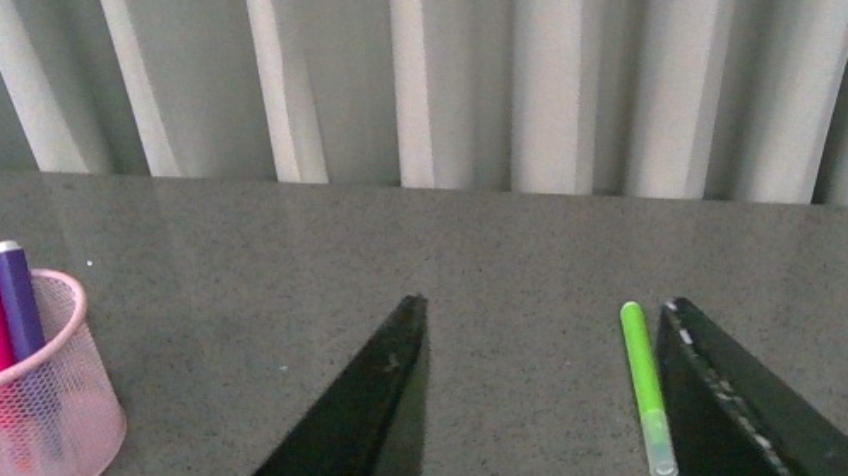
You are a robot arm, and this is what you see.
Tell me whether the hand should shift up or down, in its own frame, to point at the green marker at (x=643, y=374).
Move down.
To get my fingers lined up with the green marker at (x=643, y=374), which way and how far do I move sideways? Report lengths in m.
0.096 metres to the right or so.
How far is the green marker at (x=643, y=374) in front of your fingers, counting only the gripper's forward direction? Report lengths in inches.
9.0 inches ahead.
